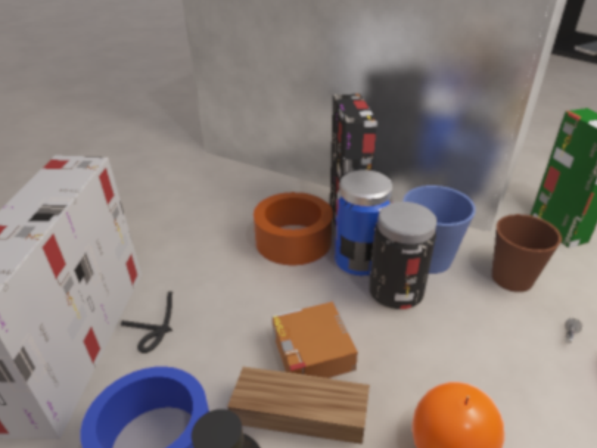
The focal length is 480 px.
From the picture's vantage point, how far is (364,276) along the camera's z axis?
0.612 m

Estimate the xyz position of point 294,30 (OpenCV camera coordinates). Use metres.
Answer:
(-0.003, -0.268, 0.680)

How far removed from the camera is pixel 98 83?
3.854ft

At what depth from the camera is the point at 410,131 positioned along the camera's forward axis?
66.7 centimetres

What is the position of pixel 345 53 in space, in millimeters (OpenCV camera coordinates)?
(67, -230, 658)

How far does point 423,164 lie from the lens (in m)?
0.682

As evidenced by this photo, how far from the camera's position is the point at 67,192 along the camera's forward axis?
1.549ft

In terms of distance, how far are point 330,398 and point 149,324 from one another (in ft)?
0.747

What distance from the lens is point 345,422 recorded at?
0.414 m

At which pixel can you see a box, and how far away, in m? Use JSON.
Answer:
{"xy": [314, 342], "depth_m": 0.486}

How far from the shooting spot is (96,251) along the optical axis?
1.662 ft

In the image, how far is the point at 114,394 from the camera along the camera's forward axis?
0.425 metres
